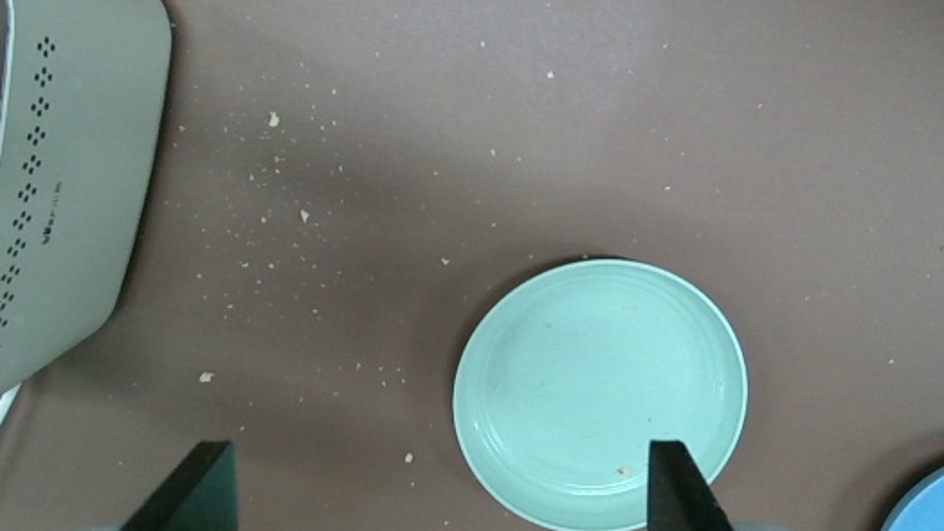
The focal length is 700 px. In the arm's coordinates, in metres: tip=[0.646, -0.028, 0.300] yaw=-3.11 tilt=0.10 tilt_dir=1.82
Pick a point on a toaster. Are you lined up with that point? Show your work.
Toaster: pixel (35, 202)
Where the gripper would land: (462, 198)
Offset right in the picture ≈ -0.195 m
Offset up in the picture ≈ 0.032 m
Picture right, in the arm's axes = (cos(yaw), sin(yaw)) = (cos(-3.11), sin(-3.11)) = (-1.000, -0.032)
Picture up, in the arm's axes = (-sin(yaw), cos(yaw)) = (0.032, -1.000)
Move = offset right · picture right + offset up · picture up = -0.195 · (-1.000, -0.032) + 0.032 · (0.032, -1.000) = (0.196, -0.026) m
New position = tip + move = (0.646, -0.028) + (0.196, -0.026) = (0.842, -0.054) m
Distance to move = √(0.196² + (-0.026)²) = 0.198 m
Lined up (within 0.02 m)? 0.198 ≥ 0.02, so no
